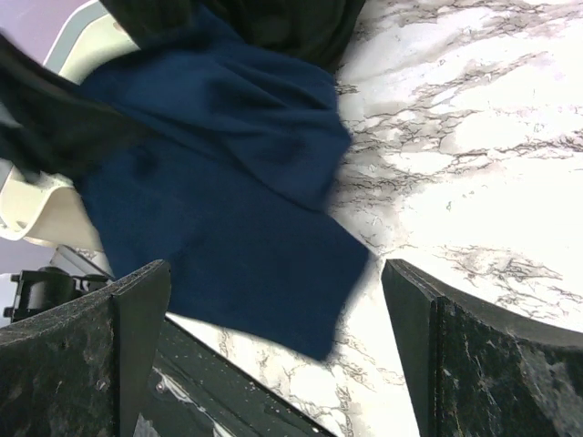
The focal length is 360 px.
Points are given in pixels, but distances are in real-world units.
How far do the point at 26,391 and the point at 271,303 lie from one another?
0.284m

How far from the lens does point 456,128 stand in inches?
14.87

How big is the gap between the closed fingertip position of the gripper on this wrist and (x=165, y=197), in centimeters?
19.1

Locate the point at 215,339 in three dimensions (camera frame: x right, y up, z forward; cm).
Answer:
(-10.0, -15.4, 46.2)

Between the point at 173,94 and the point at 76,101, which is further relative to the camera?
the point at 173,94

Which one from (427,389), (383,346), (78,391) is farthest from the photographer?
(383,346)

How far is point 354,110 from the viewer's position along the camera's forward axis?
459 mm

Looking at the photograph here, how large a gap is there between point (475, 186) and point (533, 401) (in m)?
0.325

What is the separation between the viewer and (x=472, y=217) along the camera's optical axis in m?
0.341

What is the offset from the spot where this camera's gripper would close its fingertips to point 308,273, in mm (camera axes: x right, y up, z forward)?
(22, -34, 200)

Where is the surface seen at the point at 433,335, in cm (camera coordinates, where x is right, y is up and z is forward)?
(3.9, -3.2, 9.9)

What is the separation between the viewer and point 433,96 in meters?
0.405

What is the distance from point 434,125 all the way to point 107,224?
34.3 centimetres

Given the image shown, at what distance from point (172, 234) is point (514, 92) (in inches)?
14.12

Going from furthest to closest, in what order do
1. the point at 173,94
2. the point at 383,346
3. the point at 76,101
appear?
1. the point at 383,346
2. the point at 173,94
3. the point at 76,101

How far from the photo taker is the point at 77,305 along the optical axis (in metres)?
0.094

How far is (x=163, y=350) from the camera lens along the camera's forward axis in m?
0.506

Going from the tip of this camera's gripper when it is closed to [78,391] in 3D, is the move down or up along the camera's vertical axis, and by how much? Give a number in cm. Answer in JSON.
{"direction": "down", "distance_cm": 2.2}

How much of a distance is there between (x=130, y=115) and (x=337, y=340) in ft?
0.943

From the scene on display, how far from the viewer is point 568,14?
1.159 feet

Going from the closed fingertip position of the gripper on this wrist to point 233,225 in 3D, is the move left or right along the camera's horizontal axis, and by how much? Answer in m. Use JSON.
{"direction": "left", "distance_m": 0.046}

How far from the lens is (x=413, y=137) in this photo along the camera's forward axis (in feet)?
1.319

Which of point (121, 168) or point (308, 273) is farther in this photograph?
point (308, 273)

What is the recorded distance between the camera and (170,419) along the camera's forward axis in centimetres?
45.7

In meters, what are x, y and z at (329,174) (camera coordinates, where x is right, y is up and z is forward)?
(0.035, 0.044, 0.345)

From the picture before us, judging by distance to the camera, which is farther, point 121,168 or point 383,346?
point 383,346

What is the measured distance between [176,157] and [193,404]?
0.317 metres
